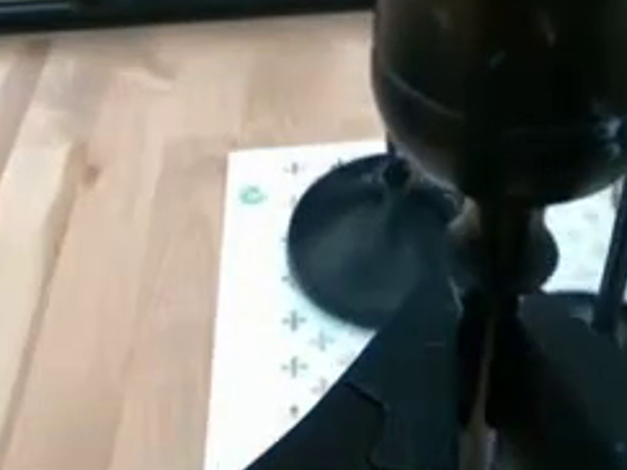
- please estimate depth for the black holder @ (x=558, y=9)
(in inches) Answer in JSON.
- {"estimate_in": 2.7}
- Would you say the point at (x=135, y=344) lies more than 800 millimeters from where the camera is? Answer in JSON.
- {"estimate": false}
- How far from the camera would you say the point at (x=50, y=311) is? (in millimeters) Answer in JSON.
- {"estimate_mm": 448}
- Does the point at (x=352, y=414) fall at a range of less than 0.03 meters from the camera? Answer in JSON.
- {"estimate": false}
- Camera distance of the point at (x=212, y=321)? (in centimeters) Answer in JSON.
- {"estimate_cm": 43.3}
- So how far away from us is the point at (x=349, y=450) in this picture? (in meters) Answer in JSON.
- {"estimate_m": 0.064}
